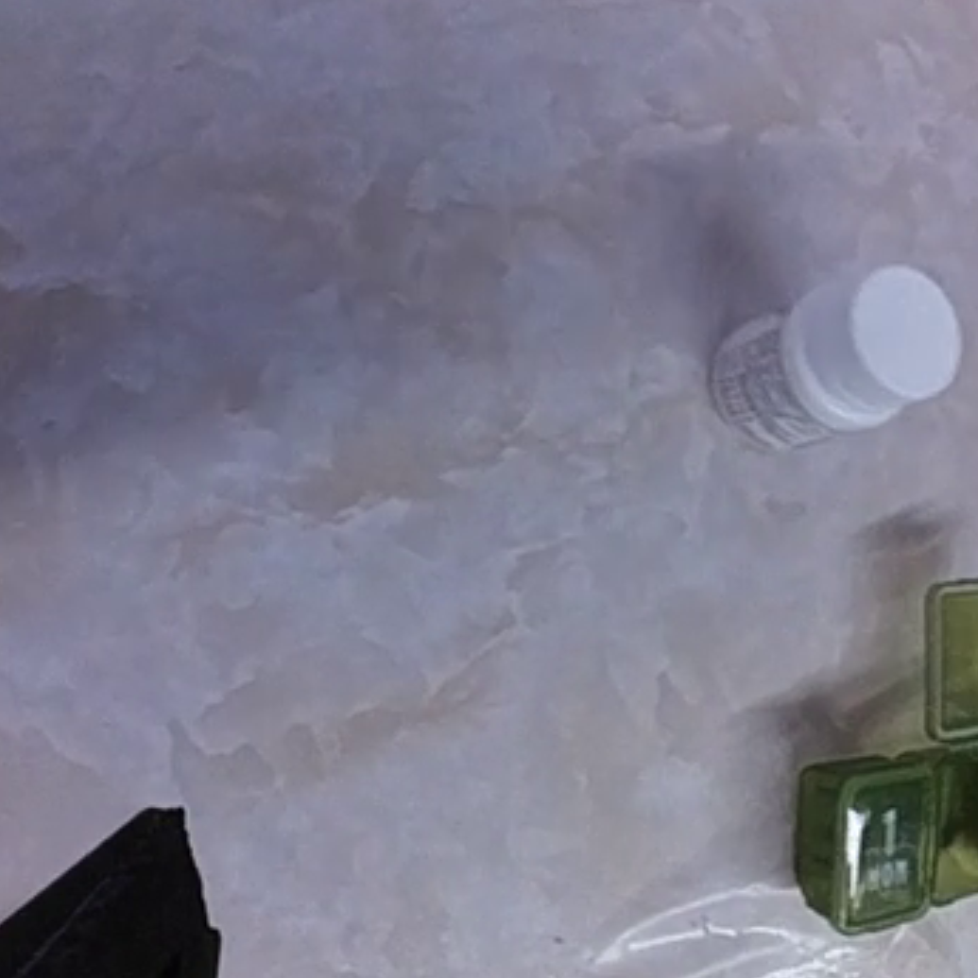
From the viewpoint of someone looking out from the camera, is the lid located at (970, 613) on their right or left?
Answer: right
To centre the lid in a zoomed-in view, which direction should the view window pan, left or right?
Answer: right
